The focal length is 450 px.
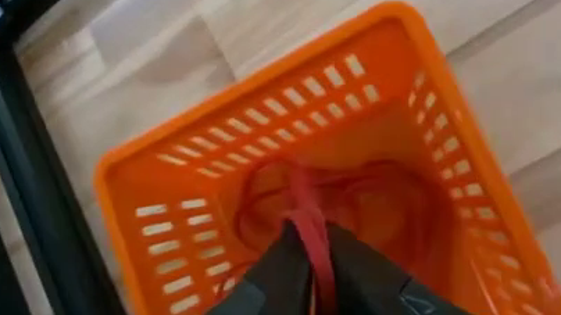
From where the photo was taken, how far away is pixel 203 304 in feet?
0.533

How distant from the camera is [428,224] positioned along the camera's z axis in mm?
166

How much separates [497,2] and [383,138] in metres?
0.064

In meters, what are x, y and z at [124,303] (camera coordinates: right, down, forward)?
(-0.073, 0.068, 0.208)

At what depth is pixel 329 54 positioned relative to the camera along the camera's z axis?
0.129 m

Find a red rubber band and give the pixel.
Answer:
(306,219)

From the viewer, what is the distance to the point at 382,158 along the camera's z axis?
172 millimetres

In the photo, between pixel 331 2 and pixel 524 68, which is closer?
pixel 524 68

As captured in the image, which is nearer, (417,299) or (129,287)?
(417,299)

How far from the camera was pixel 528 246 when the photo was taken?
0.107m

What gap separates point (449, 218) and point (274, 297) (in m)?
0.114

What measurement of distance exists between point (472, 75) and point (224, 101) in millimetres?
94

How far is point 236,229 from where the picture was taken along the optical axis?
18.6 centimetres

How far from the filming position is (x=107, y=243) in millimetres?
213

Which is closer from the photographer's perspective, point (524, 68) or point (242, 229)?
point (524, 68)

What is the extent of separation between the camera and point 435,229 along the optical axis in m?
0.165

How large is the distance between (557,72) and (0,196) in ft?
0.853

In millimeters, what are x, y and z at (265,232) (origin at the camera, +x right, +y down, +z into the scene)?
(-6, 31, 184)
